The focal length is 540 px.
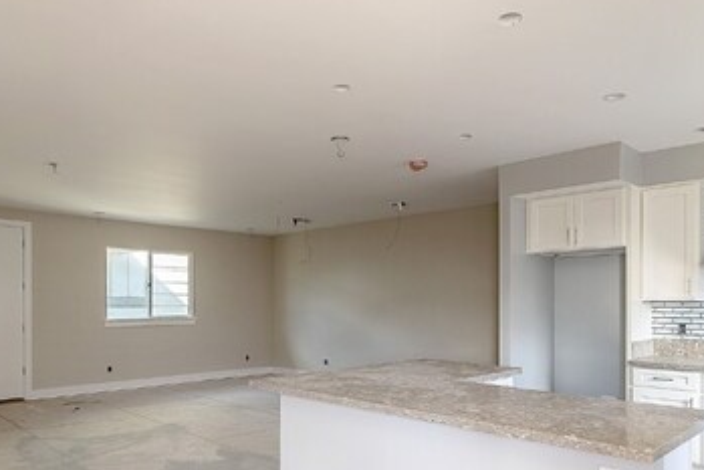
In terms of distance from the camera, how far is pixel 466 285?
727 cm

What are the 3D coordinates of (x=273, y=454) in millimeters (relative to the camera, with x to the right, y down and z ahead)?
(-687, 1945, 4577)

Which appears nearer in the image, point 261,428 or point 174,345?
point 261,428

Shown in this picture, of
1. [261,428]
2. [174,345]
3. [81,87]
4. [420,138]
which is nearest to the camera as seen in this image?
[81,87]

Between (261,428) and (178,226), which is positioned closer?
(261,428)

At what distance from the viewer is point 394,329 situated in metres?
8.07

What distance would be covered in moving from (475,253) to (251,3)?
5.35 m

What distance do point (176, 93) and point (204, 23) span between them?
3.03 ft

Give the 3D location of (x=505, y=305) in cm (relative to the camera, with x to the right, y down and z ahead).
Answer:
(136, 64, 472)

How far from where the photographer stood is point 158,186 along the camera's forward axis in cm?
605

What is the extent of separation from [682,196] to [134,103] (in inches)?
163

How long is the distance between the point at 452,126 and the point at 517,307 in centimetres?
175

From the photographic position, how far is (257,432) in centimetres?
538

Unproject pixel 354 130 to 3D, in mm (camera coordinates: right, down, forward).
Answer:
(22, -739, 4120)

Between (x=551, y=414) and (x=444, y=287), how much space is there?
5.44 m

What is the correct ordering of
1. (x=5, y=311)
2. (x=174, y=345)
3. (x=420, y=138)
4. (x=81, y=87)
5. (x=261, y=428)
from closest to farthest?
(x=81, y=87), (x=420, y=138), (x=261, y=428), (x=5, y=311), (x=174, y=345)

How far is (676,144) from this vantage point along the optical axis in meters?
4.36

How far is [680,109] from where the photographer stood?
3.62m

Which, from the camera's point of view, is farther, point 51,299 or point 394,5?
point 51,299

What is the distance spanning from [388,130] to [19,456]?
4183 millimetres

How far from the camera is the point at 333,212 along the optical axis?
781 centimetres

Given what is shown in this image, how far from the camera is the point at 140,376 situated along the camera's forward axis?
8410 mm

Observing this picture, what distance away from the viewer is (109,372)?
8082 mm
